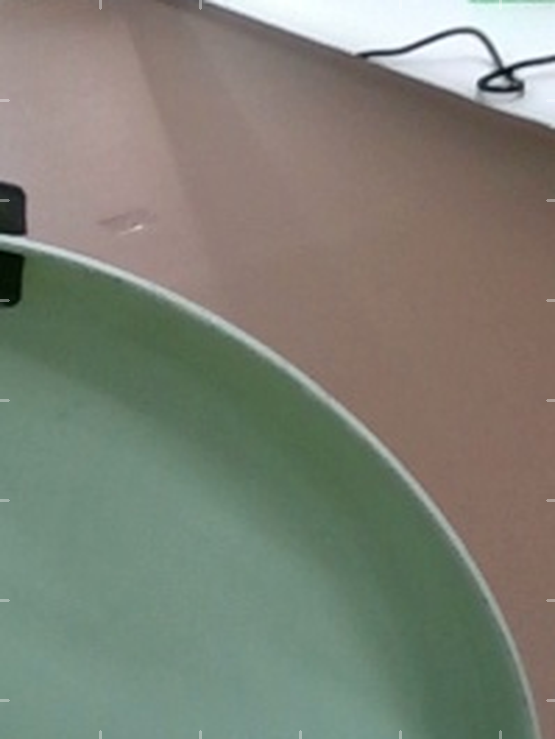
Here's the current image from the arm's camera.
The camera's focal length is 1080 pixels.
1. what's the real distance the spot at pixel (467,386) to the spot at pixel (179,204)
254 millimeters
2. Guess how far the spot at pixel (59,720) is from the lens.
198 millimeters
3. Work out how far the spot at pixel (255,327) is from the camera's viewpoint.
473 millimeters
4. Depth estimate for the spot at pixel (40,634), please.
197 millimeters
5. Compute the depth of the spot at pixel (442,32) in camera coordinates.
876 millimeters
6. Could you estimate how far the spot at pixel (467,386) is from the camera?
414 millimeters
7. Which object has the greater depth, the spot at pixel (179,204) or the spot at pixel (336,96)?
The spot at pixel (336,96)
